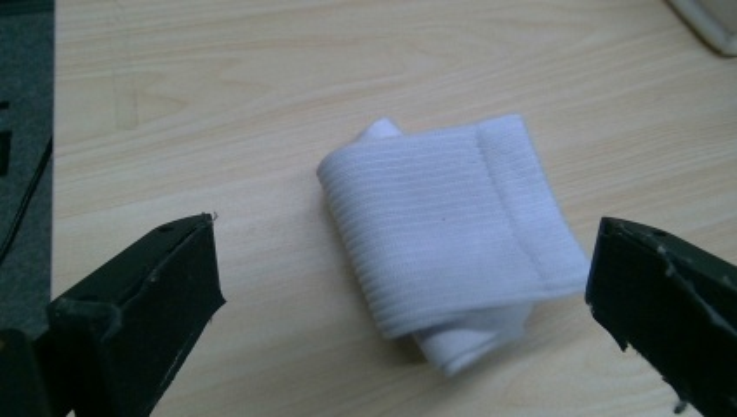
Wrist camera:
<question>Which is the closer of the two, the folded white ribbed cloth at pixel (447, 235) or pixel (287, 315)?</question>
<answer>the folded white ribbed cloth at pixel (447, 235)</answer>
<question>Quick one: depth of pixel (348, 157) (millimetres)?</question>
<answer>Somewhere near 140 millimetres.</answer>
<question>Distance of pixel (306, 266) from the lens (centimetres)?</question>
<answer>Roughly 15.9 centimetres.</answer>
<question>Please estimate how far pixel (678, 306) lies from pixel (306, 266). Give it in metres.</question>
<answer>My estimate is 0.124 metres.</answer>
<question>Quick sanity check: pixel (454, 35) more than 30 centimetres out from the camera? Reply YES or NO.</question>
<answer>NO</answer>
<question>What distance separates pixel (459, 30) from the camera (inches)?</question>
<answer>Looks like 8.7 inches.</answer>
